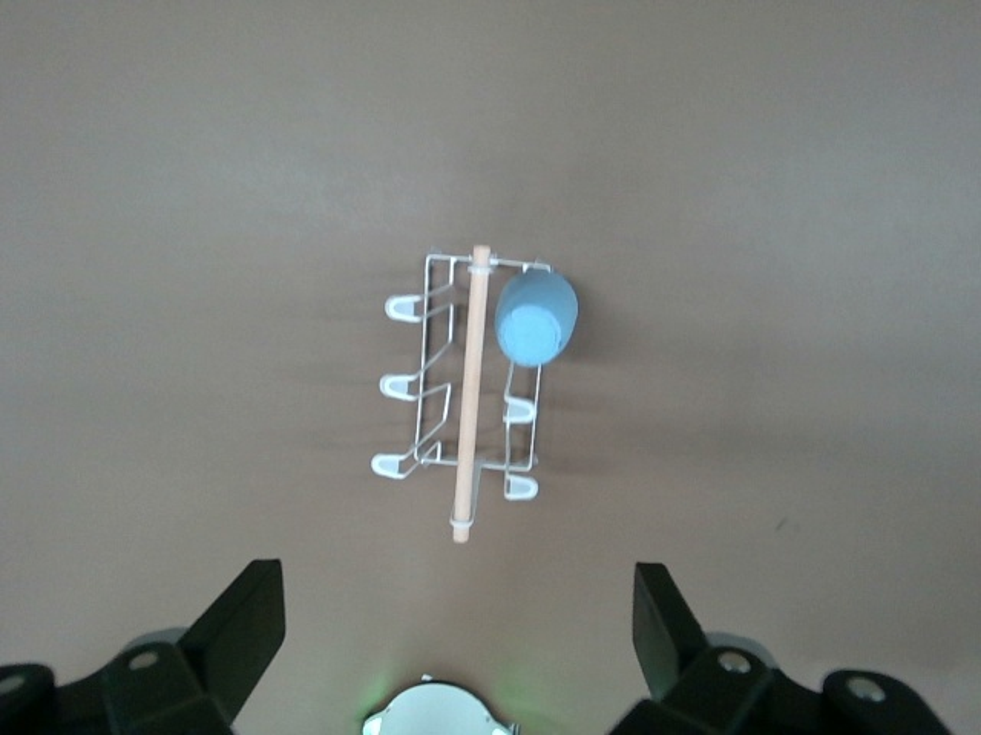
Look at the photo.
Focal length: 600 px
gap fingertips the wooden rod at x=482, y=253: 13 inches.
the light-blue cup at x=537, y=314 alignment move from the tool axis: 2 inches to the right; 3 inches up.
fingertip plane to the light-blue cup at x=537, y=314: 13 inches.
